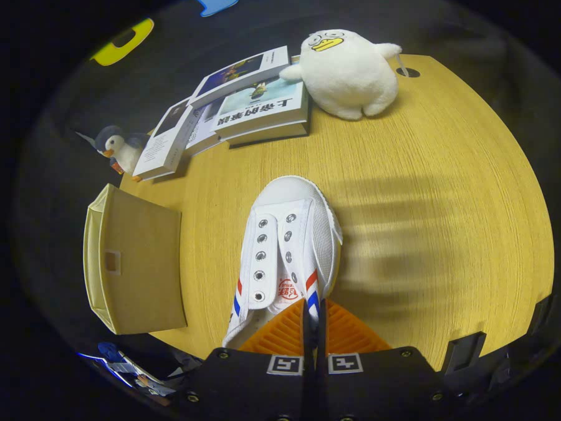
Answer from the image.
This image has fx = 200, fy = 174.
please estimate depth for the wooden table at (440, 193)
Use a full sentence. The wooden table at (440, 193) appears at a camera distance of 21.6 centimetres.
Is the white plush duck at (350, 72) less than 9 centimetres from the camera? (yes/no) no
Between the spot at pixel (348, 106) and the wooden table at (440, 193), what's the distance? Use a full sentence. The wooden table at (440, 193) lies at a distance from the spot at pixel (348, 106) of about 20.9 centimetres.
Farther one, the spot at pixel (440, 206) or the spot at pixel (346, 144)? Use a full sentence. Measured from the camera, the farther of the spot at pixel (440, 206) and the spot at pixel (346, 144) is the spot at pixel (346, 144).
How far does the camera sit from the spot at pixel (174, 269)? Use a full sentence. The photo places the spot at pixel (174, 269) at a depth of 35.5 centimetres.
